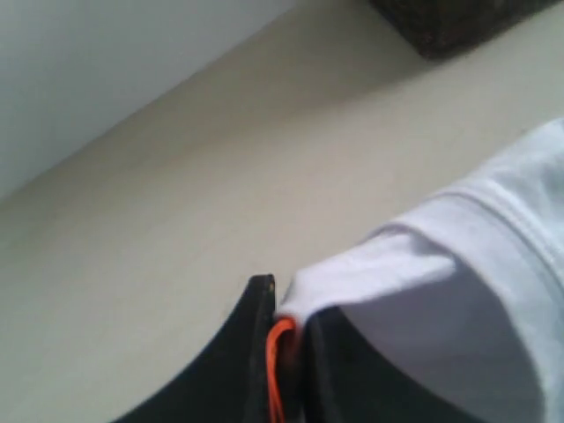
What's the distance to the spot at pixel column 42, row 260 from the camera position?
52.0 centimetres.
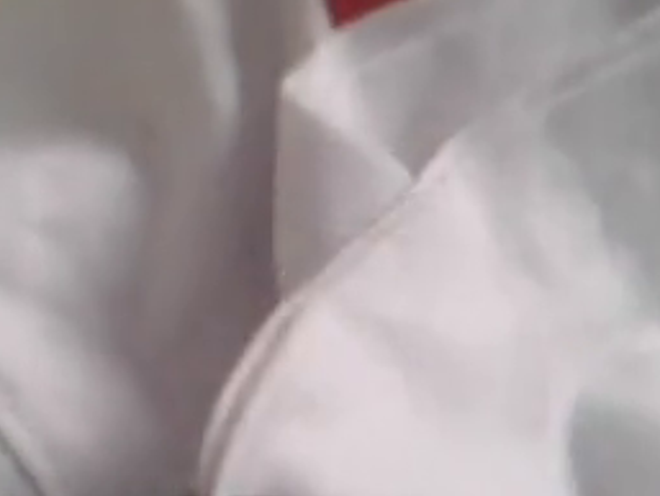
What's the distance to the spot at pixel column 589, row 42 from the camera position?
17.0 centimetres.
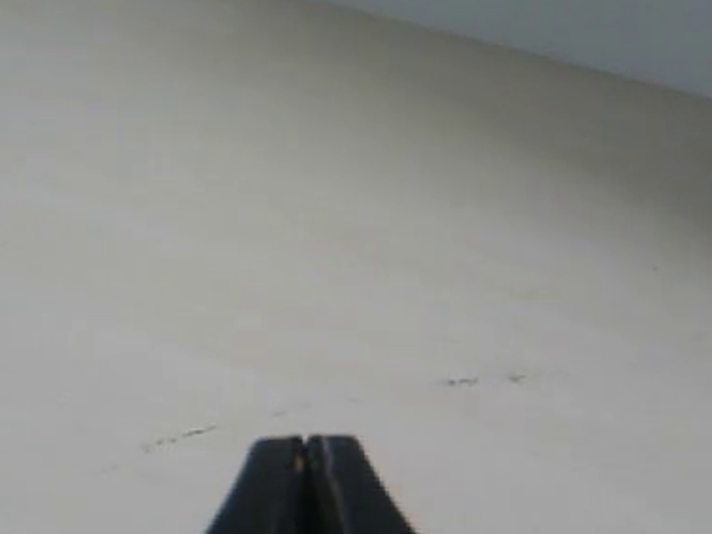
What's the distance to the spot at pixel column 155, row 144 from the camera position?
48.8 centimetres.
